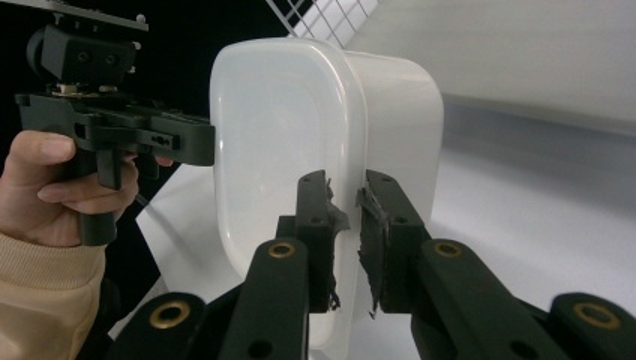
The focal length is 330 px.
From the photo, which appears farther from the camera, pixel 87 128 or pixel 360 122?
pixel 87 128

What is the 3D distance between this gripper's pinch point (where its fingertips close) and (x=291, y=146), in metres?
0.04

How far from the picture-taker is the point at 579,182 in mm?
187

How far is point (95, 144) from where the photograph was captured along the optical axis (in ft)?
0.63

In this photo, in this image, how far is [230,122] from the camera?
18.0 cm

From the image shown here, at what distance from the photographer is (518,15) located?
25.6cm

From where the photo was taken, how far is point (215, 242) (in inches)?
13.67

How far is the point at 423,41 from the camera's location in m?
0.30

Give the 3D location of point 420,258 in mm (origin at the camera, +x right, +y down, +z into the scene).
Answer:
(22, 17, 69)

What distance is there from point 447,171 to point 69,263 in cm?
31.4

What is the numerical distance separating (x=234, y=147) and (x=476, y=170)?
0.536ft

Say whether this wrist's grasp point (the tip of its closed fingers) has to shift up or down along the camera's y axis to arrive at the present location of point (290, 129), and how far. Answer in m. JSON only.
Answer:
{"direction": "up", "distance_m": 0.027}

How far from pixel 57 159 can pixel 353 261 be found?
0.20m

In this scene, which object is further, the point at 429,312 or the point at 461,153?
the point at 461,153

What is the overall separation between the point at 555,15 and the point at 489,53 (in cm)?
4.7

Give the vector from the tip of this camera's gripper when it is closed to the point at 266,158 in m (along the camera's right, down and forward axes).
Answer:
(-0.034, -0.017, 0.049)

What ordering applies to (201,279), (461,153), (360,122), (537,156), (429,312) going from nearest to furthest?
(429,312)
(360,122)
(537,156)
(461,153)
(201,279)

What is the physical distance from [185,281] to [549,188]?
330mm

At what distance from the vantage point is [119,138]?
0.623 feet

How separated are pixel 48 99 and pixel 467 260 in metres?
0.24

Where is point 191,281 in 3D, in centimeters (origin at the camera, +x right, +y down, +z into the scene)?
(-13.0, 10.5, 33.5)

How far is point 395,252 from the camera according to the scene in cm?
7.4

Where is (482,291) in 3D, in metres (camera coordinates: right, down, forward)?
(0.029, 0.019, 0.056)

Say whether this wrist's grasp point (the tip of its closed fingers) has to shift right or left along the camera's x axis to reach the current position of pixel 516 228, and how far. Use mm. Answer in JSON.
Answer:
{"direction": "right", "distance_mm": 110}

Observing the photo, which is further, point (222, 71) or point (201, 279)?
point (201, 279)

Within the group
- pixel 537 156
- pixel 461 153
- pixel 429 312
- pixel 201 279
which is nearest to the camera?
pixel 429 312

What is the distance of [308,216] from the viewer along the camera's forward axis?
75 millimetres
